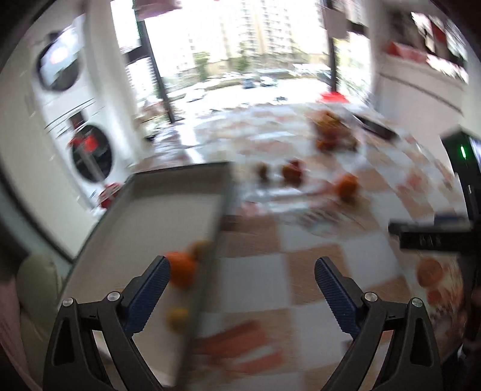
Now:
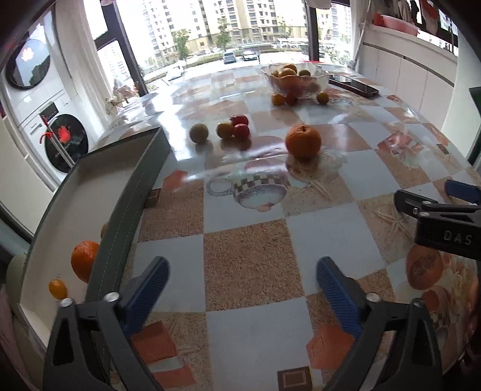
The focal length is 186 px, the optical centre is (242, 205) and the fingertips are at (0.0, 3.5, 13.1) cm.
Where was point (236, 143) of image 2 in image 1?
[293, 182]
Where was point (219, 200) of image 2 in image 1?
[290, 227]
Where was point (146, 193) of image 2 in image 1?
[222, 218]
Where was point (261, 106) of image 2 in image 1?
[306, 148]
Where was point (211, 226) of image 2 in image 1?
[287, 246]
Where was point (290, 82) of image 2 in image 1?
[330, 130]
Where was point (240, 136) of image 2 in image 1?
[300, 178]
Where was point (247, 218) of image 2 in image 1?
[314, 242]
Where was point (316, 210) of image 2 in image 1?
[358, 236]
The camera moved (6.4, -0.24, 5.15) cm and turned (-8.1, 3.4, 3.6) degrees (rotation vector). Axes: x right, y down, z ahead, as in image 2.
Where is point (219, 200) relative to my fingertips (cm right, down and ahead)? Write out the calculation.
Match in image 1: (290, 227)
Lens distortion: small
Corrected for the turn = (290, 227) rotated by (8.1, -3.4, -3.6) degrees = (279, 198)
Shift in x = 279 - 219 = 60 px
Pixels from centre = 279 - 242 = 37 px
Depth = (focal length · move right - pixels from centre · move ahead) / shift = (186 · 6.4 - 37 · 5.15) / 60 = (1190.4 - 190.55) / 60 = 999.85 / 60 = 16.7 cm
Right of the camera = (x - centre x) · depth / focal length = (219 - 242) · 16.7 / 186 = -2.1 cm
Down from the camera = (y - centre y) · depth / focal length = (200 - 205) · 16.7 / 186 = -0.4 cm
Offset = (right, down, depth) - fingertips = (-2.1, -0.4, 16.7) - (0.0, 3.5, 13.1) = (-2.1, -3.9, 3.6) cm
Would the fingertips close on that exact spot? no
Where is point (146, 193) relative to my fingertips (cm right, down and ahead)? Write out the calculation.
Match in image 1: (222, 218)
Lens distortion: too large to triangulate
Estimated depth ≈ 17.6 cm
Right of the camera ≈ -10.0 cm
Down from the camera ≈ -1.3 cm
Offset = (right, down, depth) - fingertips = (-10.0, -1.3, 17.6) - (0.0, 3.5, 13.1) = (-10.0, -4.8, 4.5) cm
Would the fingertips close on that exact spot? no
